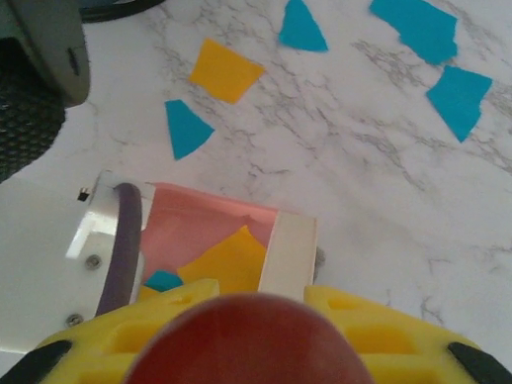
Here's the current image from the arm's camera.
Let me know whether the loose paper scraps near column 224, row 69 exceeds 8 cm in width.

No

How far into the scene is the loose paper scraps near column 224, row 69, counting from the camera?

Roughly 0.331 m.

